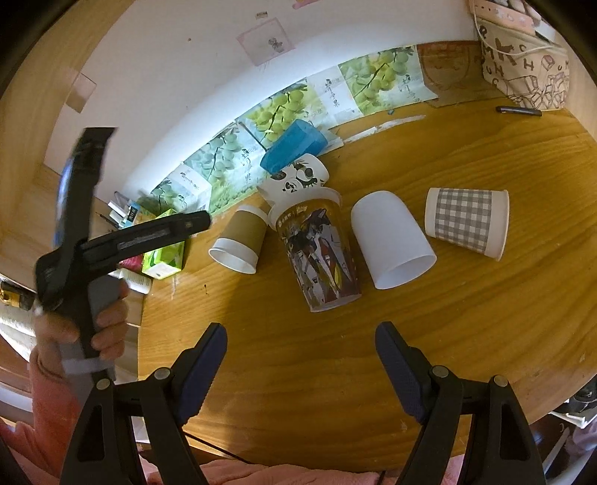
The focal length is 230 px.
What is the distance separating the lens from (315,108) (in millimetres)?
357

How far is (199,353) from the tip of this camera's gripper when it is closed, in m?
0.062

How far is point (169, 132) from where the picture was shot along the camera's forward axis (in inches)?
13.30

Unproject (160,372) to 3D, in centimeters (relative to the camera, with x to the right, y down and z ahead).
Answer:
(-5.5, 4.3, 7.0)

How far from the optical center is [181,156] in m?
0.397

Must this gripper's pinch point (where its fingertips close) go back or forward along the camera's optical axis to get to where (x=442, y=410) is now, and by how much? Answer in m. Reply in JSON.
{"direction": "back", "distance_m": 0.077}

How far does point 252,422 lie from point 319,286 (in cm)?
20.7

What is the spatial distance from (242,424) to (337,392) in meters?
0.146

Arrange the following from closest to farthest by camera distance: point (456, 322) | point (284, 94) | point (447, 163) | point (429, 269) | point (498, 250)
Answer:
point (498, 250) → point (456, 322) → point (429, 269) → point (447, 163) → point (284, 94)

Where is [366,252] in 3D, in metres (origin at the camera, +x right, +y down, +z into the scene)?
(0.062, -0.010, 0.216)

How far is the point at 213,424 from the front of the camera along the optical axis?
269 mm

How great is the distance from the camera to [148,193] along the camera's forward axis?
45.6cm

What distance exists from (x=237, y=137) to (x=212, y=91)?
113 mm

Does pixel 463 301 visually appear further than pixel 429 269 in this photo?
No

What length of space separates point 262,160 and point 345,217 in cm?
16.4

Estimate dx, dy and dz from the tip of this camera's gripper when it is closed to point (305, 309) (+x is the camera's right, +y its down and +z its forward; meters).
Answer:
(0.003, 0.018, 0.141)

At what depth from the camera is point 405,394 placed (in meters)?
0.074

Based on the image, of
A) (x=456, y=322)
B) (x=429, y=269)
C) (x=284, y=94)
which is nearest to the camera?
(x=456, y=322)

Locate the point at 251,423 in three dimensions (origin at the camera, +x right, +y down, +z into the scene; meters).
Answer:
(-0.067, 0.211, 0.245)

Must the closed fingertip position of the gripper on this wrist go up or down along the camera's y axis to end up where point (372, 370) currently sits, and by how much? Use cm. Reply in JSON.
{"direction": "down", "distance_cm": 7.2}

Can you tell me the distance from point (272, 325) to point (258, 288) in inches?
2.34

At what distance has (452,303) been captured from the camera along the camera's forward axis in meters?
0.194

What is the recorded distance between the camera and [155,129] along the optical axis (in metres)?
0.321

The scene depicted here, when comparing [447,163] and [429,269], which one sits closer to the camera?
[429,269]

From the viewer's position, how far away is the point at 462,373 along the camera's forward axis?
164 mm

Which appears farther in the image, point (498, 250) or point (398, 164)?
point (398, 164)

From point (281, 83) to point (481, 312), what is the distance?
1.418 feet
